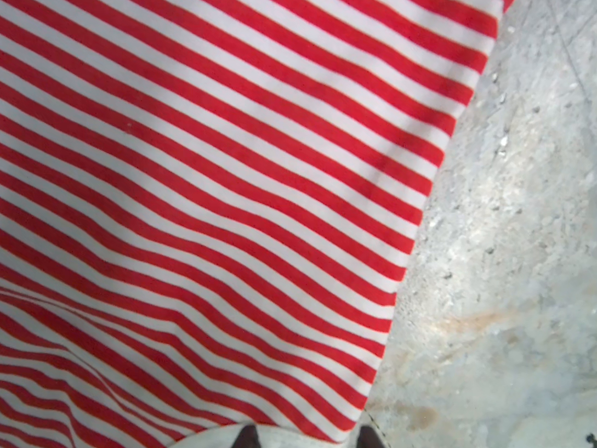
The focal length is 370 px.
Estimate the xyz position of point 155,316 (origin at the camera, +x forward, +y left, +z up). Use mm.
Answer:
(145, 55, -34)

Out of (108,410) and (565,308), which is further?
(108,410)

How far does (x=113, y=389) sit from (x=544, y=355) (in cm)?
17.1

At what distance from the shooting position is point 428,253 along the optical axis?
0.13 meters

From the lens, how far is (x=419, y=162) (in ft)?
0.41

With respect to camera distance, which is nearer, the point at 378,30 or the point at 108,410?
the point at 378,30

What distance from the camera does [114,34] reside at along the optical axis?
0.12 m

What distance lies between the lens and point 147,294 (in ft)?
0.47

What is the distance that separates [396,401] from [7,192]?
166 millimetres

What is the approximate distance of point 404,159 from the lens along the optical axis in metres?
0.12

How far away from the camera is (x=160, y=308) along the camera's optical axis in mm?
144

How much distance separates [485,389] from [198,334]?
113 mm

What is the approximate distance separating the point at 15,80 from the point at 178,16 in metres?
0.06

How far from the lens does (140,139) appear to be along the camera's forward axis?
0.428 feet

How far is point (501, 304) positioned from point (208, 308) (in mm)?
110

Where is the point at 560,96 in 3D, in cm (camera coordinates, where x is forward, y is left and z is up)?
(11.6, -8.5, 3.8)

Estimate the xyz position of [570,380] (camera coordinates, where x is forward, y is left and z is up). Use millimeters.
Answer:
(136, -104, -56)

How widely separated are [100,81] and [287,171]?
69 mm

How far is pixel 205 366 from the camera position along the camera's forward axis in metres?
0.15

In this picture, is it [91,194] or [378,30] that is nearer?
[378,30]

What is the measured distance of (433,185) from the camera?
0.12 m
